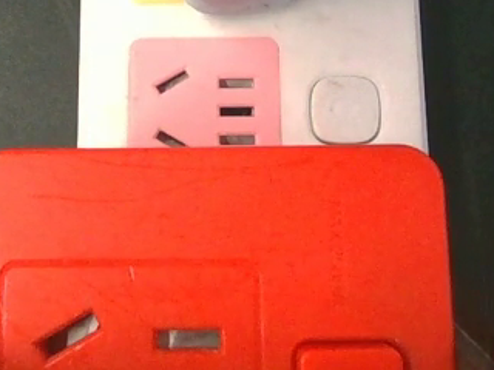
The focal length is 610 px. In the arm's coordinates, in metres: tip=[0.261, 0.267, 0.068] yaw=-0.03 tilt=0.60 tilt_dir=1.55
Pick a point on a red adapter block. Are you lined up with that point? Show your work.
Red adapter block: at (210, 312)
Going straight down, the gripper lands at: (207, 316)
Offset right in the picture ≈ 0.001 m
Offset up in the picture ≈ 0.005 m
Picture right, in the arm's axes = (cos(yaw), sin(yaw)) = (cos(-0.03), sin(-0.03)) = (1.000, -0.030)
Picture up, in the arm's axes = (-sin(yaw), cos(yaw)) = (0.030, 1.000)
Move = offset right * picture right + offset up * picture up = 0.001 * (1.000, -0.030) + 0.005 * (0.030, 1.000) = (0.001, 0.005) m
Goal = tip + move = (0.261, 0.267) + (0.001, 0.005) = (0.262, 0.272) m
Length of the move = sqrt(0.001^2 + 0.005^2) = 0.005 m
Lined up (within 0.02 m)? 0.005 < 0.02, so yes
